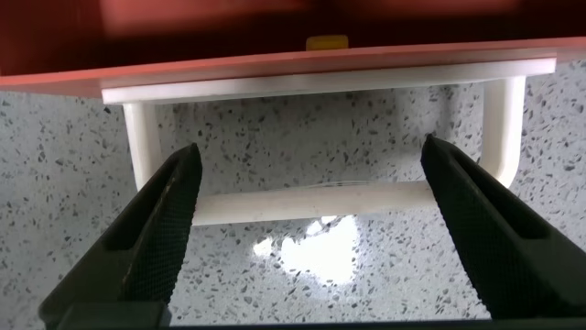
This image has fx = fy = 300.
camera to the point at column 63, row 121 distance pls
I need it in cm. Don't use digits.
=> fifteen centimetres
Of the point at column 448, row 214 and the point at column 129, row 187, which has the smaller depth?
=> the point at column 448, row 214
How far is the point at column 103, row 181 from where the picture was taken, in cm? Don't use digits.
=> sixteen centimetres
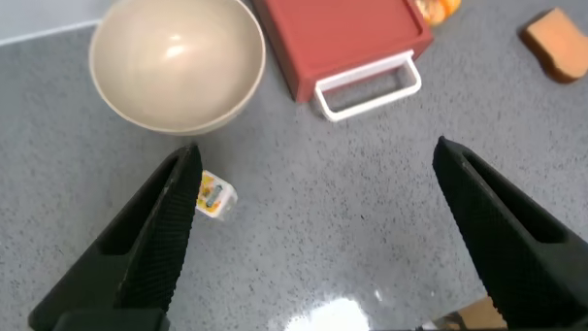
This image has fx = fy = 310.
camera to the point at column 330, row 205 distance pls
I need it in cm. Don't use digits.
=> forty-three centimetres
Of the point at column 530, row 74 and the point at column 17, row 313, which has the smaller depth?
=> the point at column 17, row 313
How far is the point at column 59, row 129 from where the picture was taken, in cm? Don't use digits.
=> forty-three centimetres
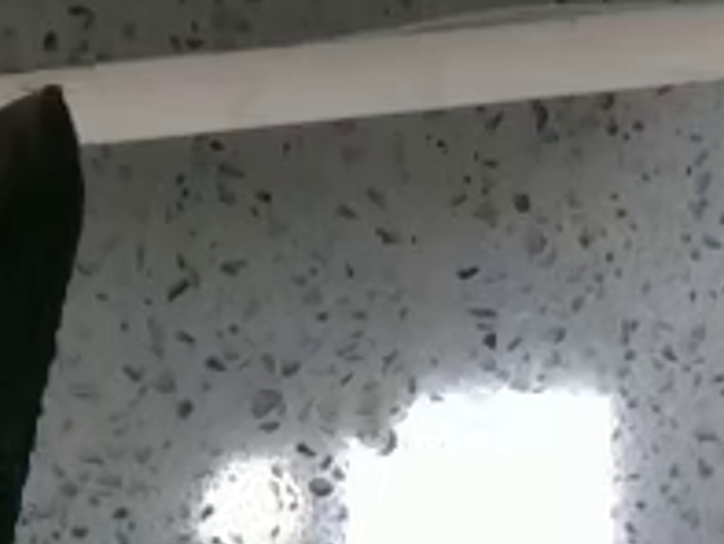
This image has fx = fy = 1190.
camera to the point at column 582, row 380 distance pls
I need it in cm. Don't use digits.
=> twenty centimetres
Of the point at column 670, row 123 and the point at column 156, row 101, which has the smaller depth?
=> the point at column 156, row 101
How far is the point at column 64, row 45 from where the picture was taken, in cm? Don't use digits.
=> eighteen centimetres
